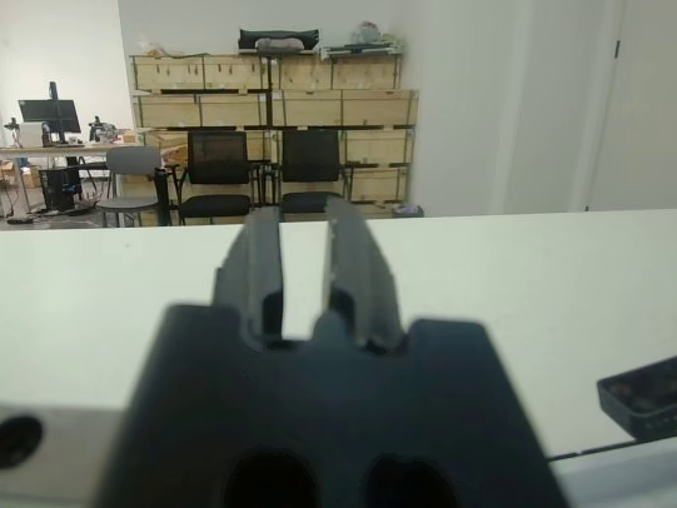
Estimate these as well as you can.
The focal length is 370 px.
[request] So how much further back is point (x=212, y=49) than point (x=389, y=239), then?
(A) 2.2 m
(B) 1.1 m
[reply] (A)
